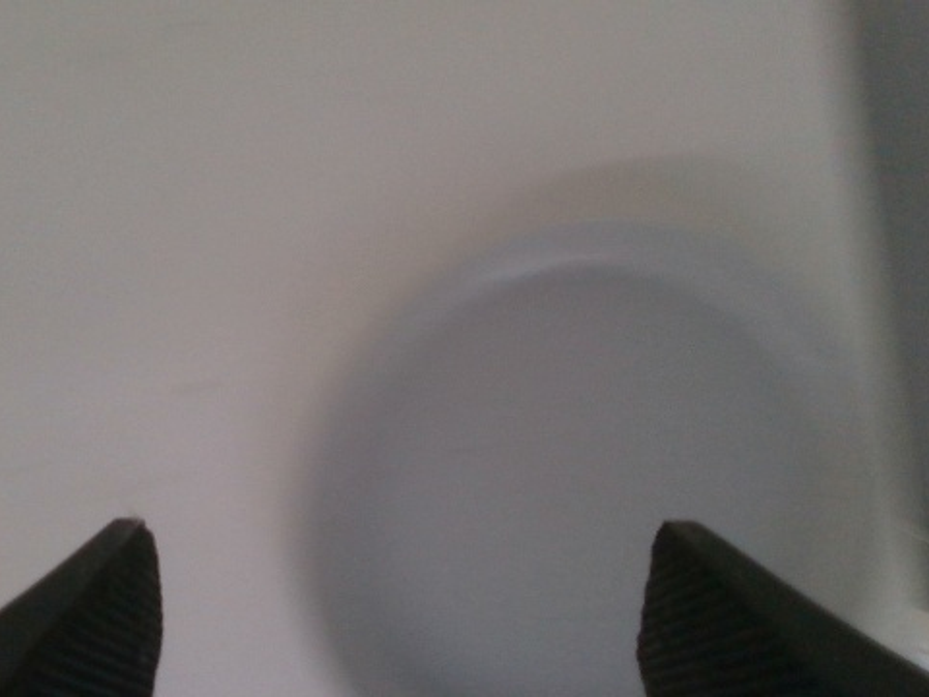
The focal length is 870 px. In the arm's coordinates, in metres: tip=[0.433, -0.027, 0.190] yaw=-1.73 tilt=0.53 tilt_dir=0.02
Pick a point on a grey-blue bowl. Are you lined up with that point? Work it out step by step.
Grey-blue bowl: at (585, 446)
Spot straight below the gripper: (431, 526)
Gap right in the image ~ 0.052 m
Gap up in the image ~ 0.028 m
Image right, in the arm's axes = (cos(yaw), sin(yaw)) = (cos(-1.73), sin(-1.73)) = (-0.159, -0.987)
Image up, in the arm's axes = (-sin(yaw), cos(yaw)) = (0.987, -0.159)
Move = gap right * image right + gap up * image up = 0.052 * (-0.159, -0.987) + 0.028 * (0.987, -0.159) = (0.019, -0.056) m
New position = tip + move = (0.433, -0.027) + (0.019, -0.056) = (0.452, -0.083) m
Distance to move = sqrt(0.019**2 + (-0.056)**2) = 0.059 m
Lined up (within 0.02 m)? 0.059 >= 0.02, so no
